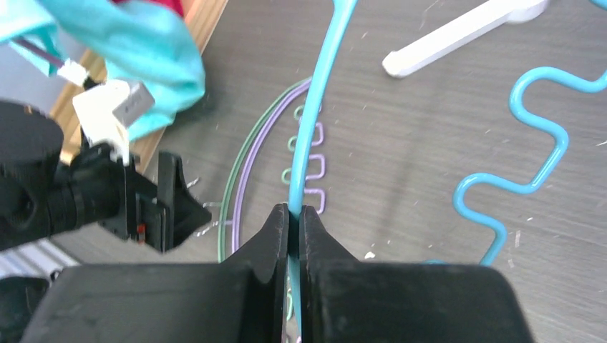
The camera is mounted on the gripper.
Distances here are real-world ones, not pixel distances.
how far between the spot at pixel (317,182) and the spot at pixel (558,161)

26.8 cm

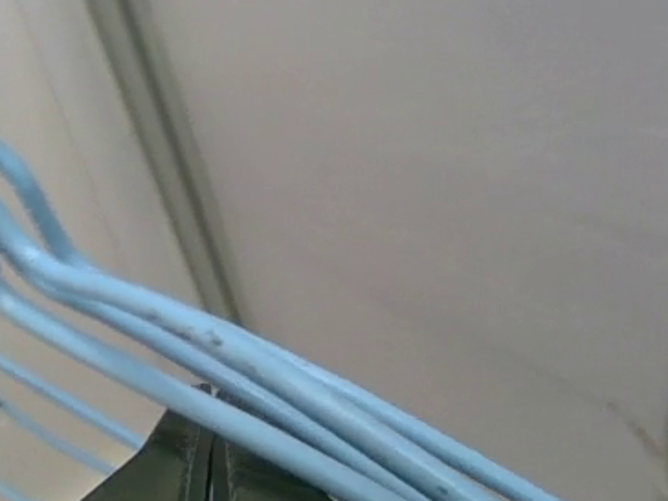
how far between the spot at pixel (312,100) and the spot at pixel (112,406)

34.2 cm

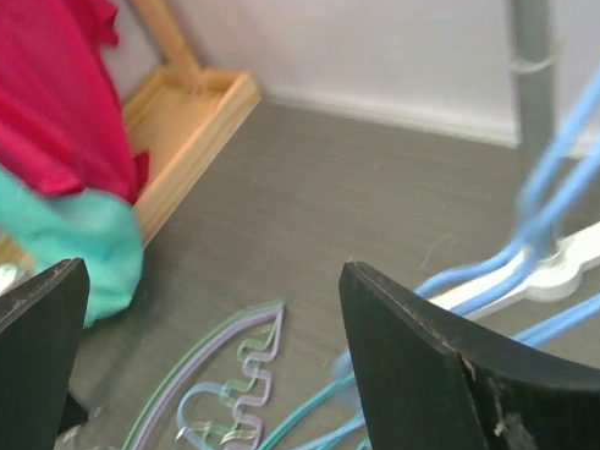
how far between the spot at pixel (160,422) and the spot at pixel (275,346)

15.0 cm

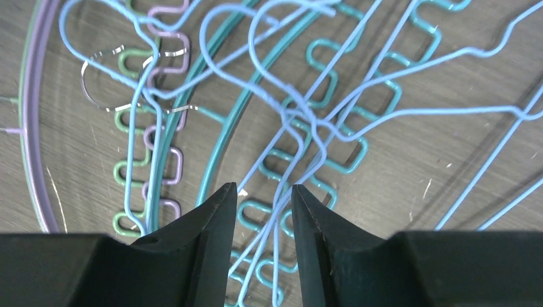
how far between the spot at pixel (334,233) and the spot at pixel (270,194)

15.7 cm

